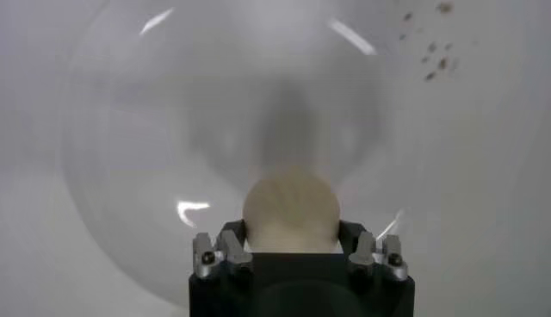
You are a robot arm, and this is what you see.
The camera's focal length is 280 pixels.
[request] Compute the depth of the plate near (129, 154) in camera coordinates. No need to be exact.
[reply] About 258 mm.
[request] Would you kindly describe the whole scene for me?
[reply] A black gripper with metal fittings reaches in from the bottom of the view, with a pale, rounded object between its jaws. Beyond it is a shiny, whitish circular dish or plate with bright reflections, on a light surface. A few small brownish specks or marks are visible at the upper right.
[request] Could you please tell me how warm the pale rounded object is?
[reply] I can't tell its temperature from the photo.
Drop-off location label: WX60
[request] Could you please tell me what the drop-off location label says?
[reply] The drop-off location label says WX60.
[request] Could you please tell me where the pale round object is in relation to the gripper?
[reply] The pale round object is between the two jaws of the black gripper.
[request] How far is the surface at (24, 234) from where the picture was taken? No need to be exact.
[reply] About 253 mm.
